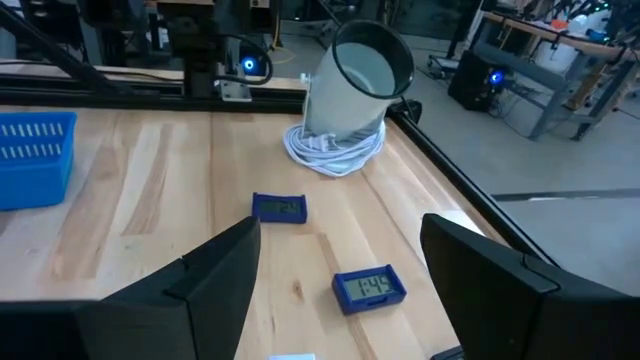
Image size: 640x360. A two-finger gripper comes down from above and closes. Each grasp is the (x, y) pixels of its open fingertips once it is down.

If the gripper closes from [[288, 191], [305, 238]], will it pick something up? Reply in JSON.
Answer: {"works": true}

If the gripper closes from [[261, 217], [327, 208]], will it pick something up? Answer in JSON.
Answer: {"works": false, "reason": "finger_hits_object"}

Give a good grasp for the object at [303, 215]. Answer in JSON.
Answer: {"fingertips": [[241, 212], [314, 211]]}

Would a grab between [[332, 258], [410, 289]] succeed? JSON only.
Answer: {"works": false, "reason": "slips"}

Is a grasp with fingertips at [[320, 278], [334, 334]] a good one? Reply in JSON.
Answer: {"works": false, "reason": "misses"}

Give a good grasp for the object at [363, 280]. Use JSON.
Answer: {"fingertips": [[355, 268], [380, 318]]}

